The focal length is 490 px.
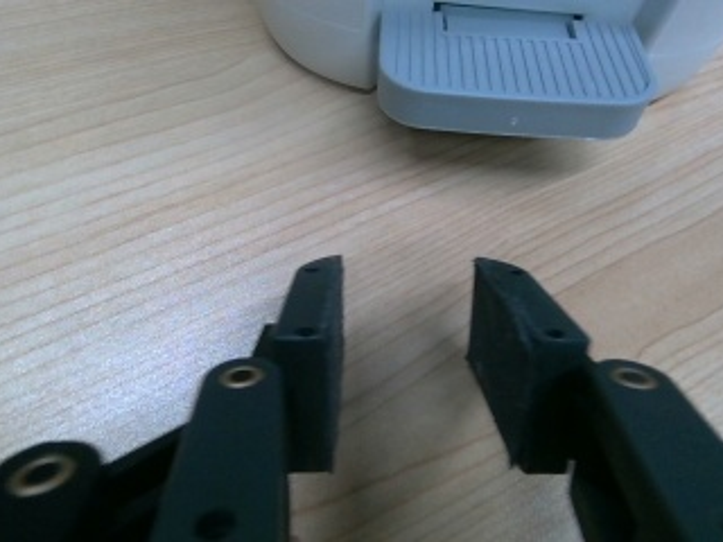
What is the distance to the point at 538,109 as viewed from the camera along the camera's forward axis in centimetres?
11.8

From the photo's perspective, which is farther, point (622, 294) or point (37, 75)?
point (37, 75)

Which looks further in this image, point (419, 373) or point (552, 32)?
point (552, 32)

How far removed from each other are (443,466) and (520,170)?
89mm

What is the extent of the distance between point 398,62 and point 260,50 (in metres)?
0.071

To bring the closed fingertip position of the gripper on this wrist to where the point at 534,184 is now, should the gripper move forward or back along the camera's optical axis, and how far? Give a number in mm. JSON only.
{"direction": "forward", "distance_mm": 30}

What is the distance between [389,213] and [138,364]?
2.86 inches

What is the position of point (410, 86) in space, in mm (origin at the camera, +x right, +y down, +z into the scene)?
(12, -44, 117)

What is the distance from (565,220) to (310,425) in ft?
0.317

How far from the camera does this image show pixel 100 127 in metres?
0.148

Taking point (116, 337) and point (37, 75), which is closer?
point (116, 337)

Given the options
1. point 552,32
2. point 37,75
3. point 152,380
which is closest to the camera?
point 152,380

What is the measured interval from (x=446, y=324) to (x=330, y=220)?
42 mm

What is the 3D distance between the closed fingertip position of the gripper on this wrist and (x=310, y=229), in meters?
0.034

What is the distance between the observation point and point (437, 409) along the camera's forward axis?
10.6 cm

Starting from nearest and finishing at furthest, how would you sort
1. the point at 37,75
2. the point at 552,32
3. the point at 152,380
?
the point at 152,380 → the point at 552,32 → the point at 37,75

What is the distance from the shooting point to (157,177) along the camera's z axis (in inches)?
5.44

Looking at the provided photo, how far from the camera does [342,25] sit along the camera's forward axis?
141mm

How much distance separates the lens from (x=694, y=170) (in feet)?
0.489

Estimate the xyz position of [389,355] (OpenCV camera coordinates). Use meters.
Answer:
(0.006, 0.019, 0.112)

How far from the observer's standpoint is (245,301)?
4.65 inches

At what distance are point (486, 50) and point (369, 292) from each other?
0.228ft

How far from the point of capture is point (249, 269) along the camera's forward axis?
0.403 ft

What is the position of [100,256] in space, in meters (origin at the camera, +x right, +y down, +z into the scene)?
(-0.066, -0.004, 0.123)

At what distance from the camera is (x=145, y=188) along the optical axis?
0.136m

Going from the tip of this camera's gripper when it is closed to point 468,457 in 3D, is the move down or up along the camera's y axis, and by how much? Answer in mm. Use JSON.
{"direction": "down", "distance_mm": 31}

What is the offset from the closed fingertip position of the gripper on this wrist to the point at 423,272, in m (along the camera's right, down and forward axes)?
(0.006, -0.007, 0.011)
